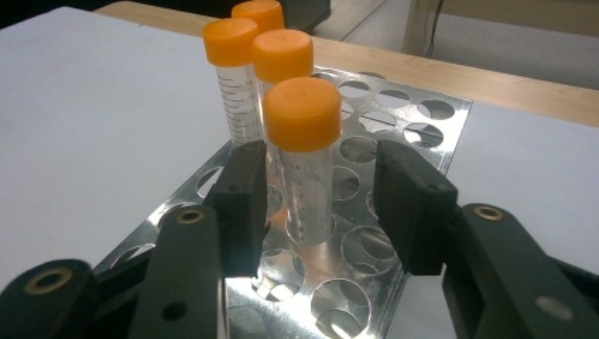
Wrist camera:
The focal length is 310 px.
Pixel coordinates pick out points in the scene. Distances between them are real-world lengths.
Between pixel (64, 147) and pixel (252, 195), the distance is 28.4 centimetres.
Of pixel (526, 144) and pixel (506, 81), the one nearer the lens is pixel (526, 144).
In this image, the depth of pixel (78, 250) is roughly 20.1 centimetres.
